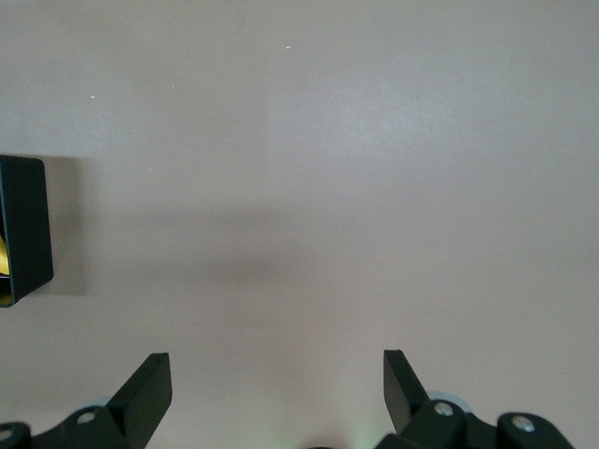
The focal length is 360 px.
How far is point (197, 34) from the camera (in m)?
0.577
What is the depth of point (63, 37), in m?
0.587
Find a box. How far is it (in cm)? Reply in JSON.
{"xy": [23, 229], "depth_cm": 56.8}
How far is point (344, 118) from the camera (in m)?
0.591
